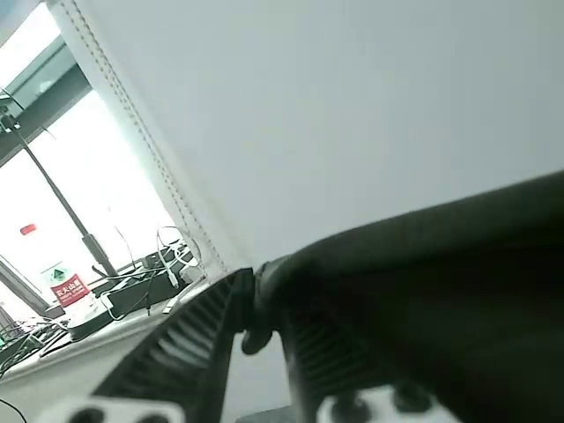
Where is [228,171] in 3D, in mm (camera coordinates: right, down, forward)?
(-59, -48, 511)

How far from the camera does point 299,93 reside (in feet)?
1.507

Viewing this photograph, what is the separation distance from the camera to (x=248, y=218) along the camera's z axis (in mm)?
532

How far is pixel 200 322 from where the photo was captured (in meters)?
0.106

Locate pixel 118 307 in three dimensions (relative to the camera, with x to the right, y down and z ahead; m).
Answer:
(-0.369, 0.232, 0.949)

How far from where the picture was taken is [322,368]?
0.090 meters

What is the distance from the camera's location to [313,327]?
106mm

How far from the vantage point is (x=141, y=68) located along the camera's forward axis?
0.501m

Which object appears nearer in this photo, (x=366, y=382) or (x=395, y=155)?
(x=366, y=382)

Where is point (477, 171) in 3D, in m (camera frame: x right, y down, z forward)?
(0.222, -0.041, 0.442)

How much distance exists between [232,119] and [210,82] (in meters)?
0.050

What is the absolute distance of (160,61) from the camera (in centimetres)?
49.1

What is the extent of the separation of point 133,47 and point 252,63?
154 mm

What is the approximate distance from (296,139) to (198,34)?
16.6cm

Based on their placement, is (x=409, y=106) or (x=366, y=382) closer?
(x=366, y=382)

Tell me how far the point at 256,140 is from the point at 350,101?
11.9 cm

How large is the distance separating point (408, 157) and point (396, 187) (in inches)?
1.58

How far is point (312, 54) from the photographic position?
0.443 m

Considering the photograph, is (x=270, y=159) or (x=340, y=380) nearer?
(x=340, y=380)

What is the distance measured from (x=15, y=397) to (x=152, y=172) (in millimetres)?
770

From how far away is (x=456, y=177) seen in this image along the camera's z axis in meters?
0.448
